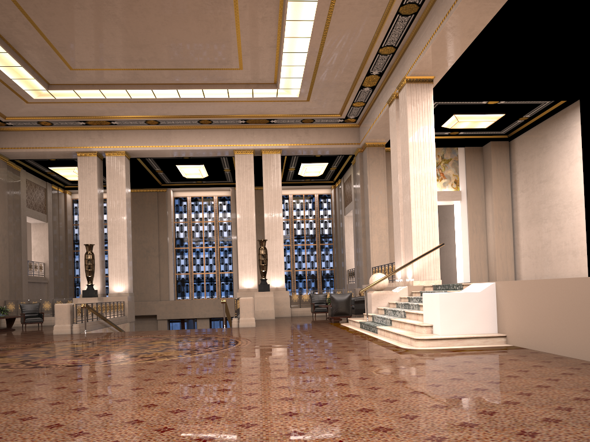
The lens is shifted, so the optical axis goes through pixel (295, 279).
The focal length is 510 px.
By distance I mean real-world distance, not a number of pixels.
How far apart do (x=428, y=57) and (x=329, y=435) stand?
36.7 feet

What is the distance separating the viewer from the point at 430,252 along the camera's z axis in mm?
12305

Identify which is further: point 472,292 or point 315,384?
point 472,292

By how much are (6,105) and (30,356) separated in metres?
11.9

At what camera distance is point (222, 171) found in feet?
75.5

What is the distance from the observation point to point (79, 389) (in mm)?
5119

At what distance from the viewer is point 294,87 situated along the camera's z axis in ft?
52.0

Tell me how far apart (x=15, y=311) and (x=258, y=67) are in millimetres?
13403

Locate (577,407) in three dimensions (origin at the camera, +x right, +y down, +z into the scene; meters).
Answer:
(2.05, 0.93, 3.68)

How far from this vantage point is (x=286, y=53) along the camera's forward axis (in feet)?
44.7

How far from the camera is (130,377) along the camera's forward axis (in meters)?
5.74

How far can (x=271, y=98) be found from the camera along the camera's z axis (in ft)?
54.9

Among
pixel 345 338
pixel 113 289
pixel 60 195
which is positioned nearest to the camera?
pixel 345 338

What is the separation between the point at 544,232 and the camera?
17.2 meters

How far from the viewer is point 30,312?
57.2 ft

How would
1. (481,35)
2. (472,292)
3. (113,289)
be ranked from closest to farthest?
(472,292) < (481,35) < (113,289)

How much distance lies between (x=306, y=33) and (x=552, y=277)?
11025 mm

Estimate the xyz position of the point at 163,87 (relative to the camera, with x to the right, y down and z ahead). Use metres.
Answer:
(-4.04, -5.91, 15.66)

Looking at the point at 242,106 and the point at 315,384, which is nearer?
the point at 315,384

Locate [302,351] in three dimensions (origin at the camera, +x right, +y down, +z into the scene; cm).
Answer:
(12, 110, 775)

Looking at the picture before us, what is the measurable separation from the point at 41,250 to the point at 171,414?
72.7 ft

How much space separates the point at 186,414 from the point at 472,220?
58.8 ft

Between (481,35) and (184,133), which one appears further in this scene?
(184,133)
